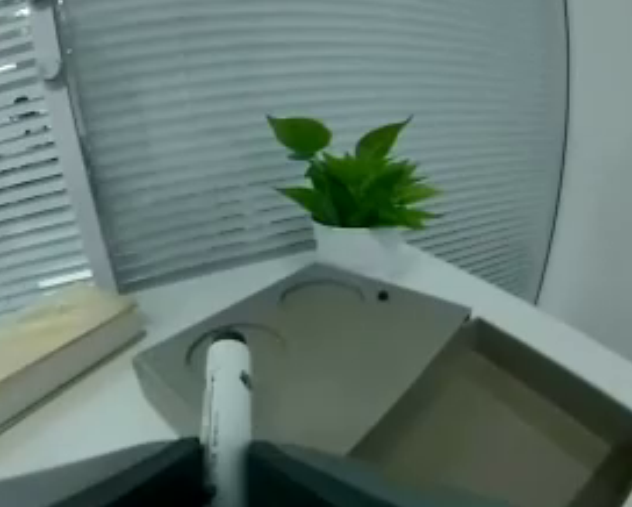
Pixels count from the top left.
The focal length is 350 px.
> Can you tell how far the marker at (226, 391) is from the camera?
Approx. 0.115 meters.
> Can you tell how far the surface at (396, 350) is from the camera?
Approx. 0.267 meters.
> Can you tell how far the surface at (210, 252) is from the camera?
Approx. 0.535 meters.
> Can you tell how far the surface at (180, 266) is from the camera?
Approx. 0.519 meters.
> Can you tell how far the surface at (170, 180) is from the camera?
Approx. 0.475 meters.
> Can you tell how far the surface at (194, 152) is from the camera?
Approx. 0.478 meters.
